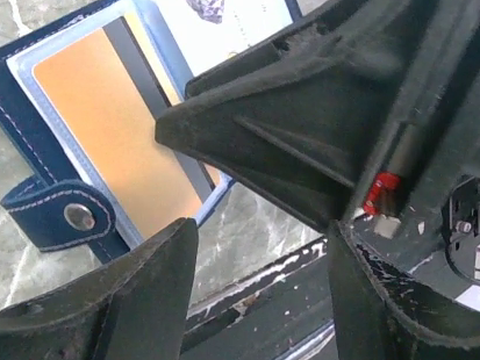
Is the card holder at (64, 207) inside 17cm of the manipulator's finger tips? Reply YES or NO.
YES

